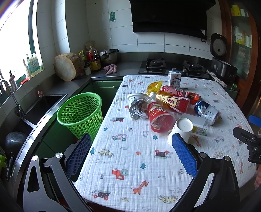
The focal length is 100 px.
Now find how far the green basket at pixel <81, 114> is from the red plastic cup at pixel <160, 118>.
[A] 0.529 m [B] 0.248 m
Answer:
[A]
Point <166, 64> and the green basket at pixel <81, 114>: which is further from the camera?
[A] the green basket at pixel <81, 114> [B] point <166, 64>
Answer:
[B]
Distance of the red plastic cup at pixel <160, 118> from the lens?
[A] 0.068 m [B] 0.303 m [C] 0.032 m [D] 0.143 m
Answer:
[B]
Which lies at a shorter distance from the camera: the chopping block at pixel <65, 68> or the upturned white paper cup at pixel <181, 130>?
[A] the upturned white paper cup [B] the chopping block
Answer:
[A]
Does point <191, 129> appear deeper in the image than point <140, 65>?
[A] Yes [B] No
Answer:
[B]
